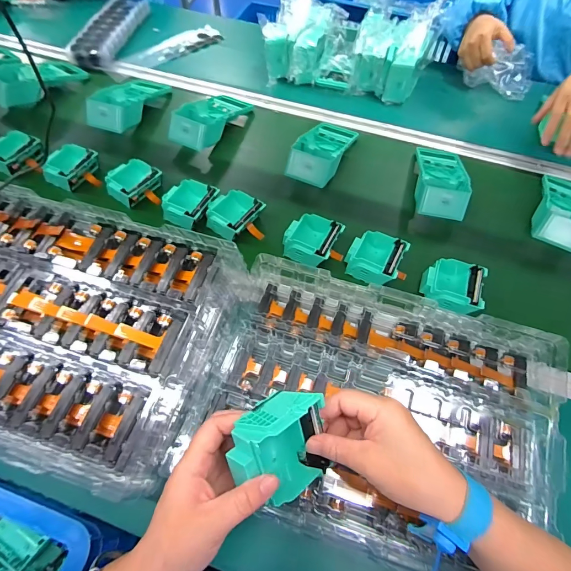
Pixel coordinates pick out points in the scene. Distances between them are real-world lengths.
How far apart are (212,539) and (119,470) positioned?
130 millimetres

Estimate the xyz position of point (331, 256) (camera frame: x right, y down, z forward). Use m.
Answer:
(0.075, -0.046, 0.541)

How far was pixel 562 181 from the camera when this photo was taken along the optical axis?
64.6 centimetres

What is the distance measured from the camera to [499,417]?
1.166 ft

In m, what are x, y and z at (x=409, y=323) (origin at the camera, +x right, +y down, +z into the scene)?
(0.159, 0.049, 0.423)

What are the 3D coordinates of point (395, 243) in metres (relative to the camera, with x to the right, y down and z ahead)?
(0.170, -0.064, 0.517)

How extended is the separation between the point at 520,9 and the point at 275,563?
4.206 feet

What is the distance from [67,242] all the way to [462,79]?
91.9 cm

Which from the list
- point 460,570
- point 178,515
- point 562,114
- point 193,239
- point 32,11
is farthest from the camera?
point 32,11

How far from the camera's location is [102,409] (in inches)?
12.80

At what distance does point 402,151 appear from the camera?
2.267ft

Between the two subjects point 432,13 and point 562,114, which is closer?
point 562,114

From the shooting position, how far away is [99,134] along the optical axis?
0.73 m

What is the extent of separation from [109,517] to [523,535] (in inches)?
15.84

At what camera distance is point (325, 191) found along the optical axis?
25.04 inches

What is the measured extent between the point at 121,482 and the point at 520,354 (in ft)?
1.51

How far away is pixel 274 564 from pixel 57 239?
0.46 metres

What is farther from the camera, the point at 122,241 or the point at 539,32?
the point at 539,32

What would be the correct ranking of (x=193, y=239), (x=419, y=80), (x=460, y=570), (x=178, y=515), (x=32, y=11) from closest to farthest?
(x=178, y=515)
(x=460, y=570)
(x=193, y=239)
(x=419, y=80)
(x=32, y=11)

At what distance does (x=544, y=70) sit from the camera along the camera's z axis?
873 millimetres

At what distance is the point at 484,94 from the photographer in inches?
31.98

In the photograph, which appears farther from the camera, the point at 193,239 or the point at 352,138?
the point at 352,138

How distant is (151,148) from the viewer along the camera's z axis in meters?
0.69
